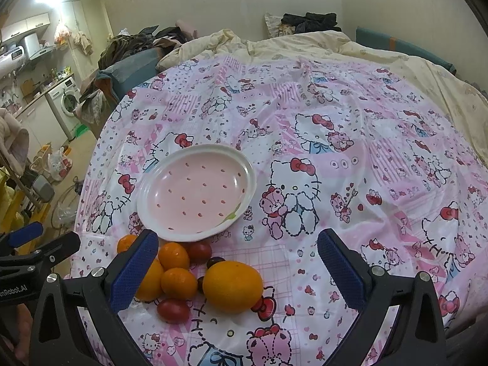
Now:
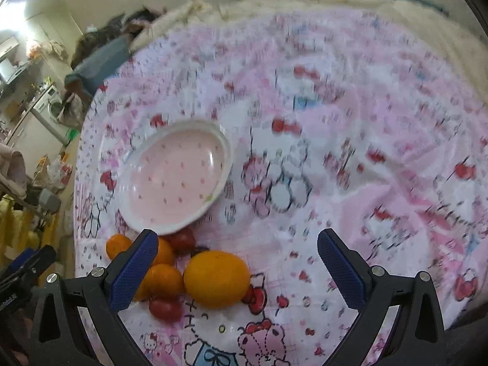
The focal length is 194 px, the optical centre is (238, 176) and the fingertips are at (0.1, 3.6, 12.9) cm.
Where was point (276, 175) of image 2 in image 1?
[291, 206]
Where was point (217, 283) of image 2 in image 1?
[237, 286]
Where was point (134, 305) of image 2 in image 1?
[136, 306]
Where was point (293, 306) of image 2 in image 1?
[298, 315]
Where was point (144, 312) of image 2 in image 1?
[148, 313]
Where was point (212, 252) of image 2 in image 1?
[231, 262]
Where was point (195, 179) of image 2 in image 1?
[217, 199]
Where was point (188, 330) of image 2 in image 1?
[195, 333]
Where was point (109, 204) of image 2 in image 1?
[125, 205]
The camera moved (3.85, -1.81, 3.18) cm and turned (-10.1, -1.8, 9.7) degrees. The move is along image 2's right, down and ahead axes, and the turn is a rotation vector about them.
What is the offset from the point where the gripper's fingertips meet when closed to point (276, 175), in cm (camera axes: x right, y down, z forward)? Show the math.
Match in image 1: (291, 206)
Lens distortion: too large to triangulate
Depth by eye ≈ 22.7 cm
Right of the camera = (x − centre x) × depth ÷ focal length = (276 − 238) × 22.7 ÷ 194 = 4.4 cm
Down from the camera = (y − centre y) × depth ÷ focal length = (175 − 176) × 22.7 ÷ 194 = -0.1 cm
Offset = (right, down, depth) − fingertips = (4.4, -0.1, 22.7) − (0.1, 3.6, 12.9) = (4.3, -3.7, 9.8) cm
If I closed now, would that point be between the fingertips? no
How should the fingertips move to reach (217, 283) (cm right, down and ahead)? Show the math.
Match in image 1: (237, 286)
Lens distortion: too large to triangulate
Depth by eye ≈ 14.9 cm
Right of the camera ≈ -1.8 cm
Down from the camera ≈ 9.3 cm
Offset = (right, down, depth) − fingertips = (-1.8, 9.3, 14.9) − (0.1, 3.6, 12.9) = (-1.9, 5.7, 2.0) cm
If I closed now, would that point be between the fingertips? no
